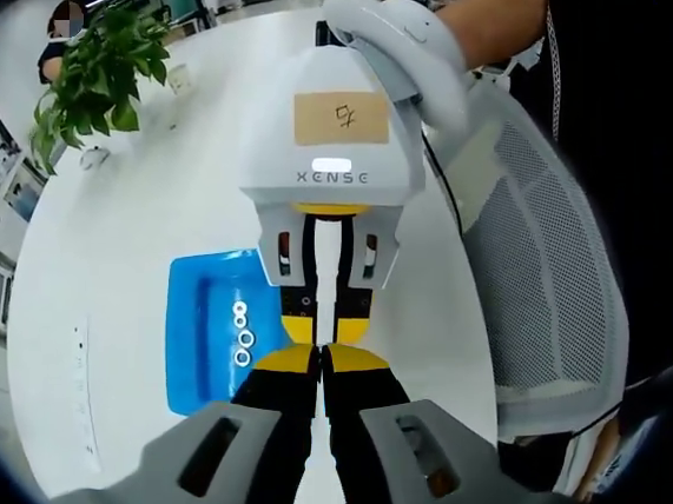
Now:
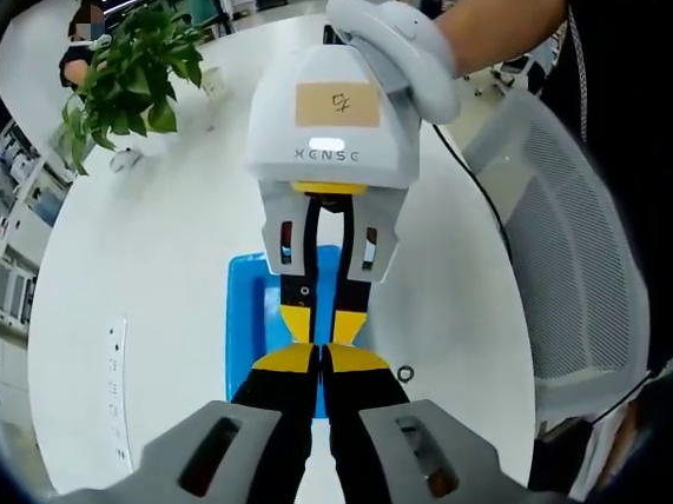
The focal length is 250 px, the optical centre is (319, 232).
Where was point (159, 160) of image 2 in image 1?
[124, 158]
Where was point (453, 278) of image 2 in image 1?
[404, 283]
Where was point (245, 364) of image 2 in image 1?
[186, 362]
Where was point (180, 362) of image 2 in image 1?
[135, 360]
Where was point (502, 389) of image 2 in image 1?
[460, 402]
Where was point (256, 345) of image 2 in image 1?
[199, 343]
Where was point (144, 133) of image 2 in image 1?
[107, 132]
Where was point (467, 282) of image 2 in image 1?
[420, 287]
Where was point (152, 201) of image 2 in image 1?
[115, 200]
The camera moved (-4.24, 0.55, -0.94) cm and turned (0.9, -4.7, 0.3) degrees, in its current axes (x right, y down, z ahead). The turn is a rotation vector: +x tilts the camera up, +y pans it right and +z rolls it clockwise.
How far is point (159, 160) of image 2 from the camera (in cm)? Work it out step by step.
Same point in image 1: (124, 158)
Lens distortion: too large to triangulate
Estimated depth ~ 47.8 cm
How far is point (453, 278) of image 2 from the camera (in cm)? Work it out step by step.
Same point in image 1: (404, 283)
Lens distortion: too large to triangulate
Estimated depth ~ 26.4 cm
